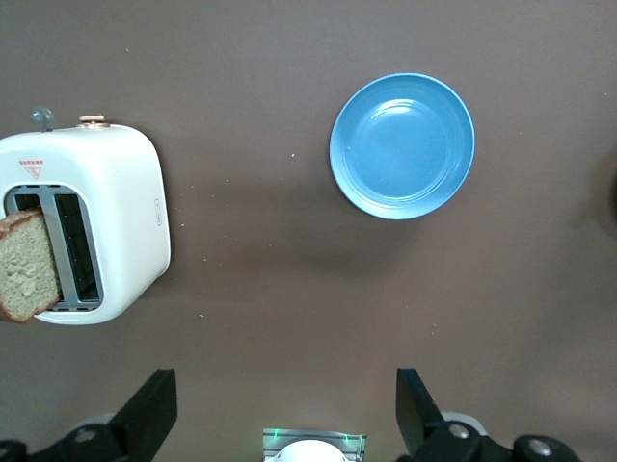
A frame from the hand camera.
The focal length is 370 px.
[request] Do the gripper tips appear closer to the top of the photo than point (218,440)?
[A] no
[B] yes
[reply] [B]
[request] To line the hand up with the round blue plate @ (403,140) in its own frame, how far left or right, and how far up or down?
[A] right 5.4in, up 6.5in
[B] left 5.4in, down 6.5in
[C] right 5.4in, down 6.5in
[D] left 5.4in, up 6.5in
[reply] [A]
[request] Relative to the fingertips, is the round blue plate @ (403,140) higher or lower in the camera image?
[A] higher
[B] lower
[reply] [A]
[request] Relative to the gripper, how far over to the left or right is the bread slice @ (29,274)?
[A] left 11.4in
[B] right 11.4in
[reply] [A]
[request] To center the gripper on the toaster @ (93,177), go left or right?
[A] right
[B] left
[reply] [B]
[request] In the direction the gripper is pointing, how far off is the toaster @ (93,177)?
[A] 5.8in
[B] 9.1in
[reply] [B]
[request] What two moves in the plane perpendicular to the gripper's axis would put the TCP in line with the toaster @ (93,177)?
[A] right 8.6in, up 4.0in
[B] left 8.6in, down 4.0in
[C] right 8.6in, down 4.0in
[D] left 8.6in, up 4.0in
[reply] [D]
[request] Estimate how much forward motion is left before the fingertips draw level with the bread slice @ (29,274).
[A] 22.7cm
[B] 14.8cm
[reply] [A]
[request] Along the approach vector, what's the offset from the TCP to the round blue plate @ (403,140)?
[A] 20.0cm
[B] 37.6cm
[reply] [B]
